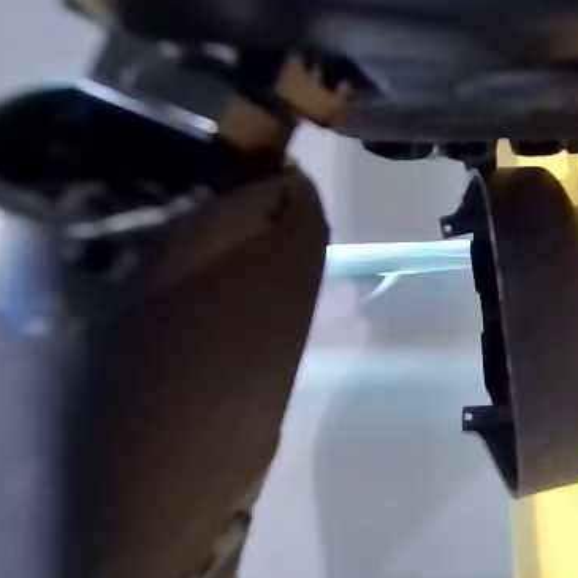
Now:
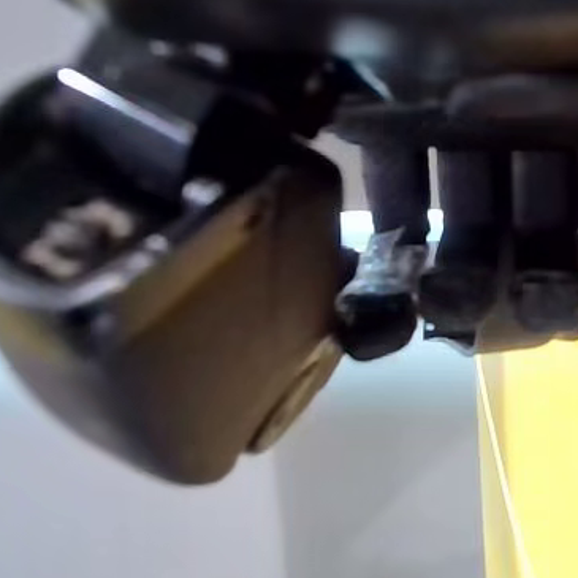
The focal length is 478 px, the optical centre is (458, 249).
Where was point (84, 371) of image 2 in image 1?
on the gripper
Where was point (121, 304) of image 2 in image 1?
on the gripper
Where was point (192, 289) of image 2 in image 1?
on the gripper
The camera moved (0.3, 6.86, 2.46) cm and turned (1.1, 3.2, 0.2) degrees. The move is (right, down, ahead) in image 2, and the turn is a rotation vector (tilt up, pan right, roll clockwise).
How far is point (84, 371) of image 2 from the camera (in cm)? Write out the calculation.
In image 1: it moves with the camera, so can't triangulate
Depth by eye ~ 4.6 cm
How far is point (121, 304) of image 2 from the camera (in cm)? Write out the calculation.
In image 1: it moves with the camera, so can't triangulate
Depth by eye ~ 4.6 cm
